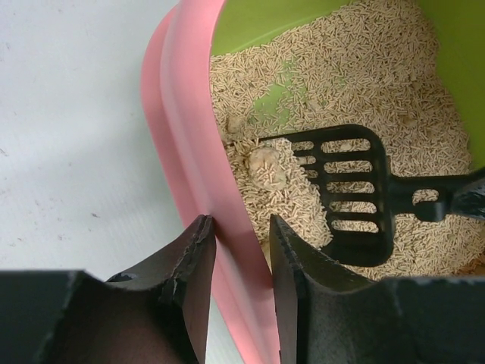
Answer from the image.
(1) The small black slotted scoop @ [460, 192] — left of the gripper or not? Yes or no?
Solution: No.
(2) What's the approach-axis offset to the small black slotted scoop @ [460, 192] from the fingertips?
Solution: 1.6 centimeters.
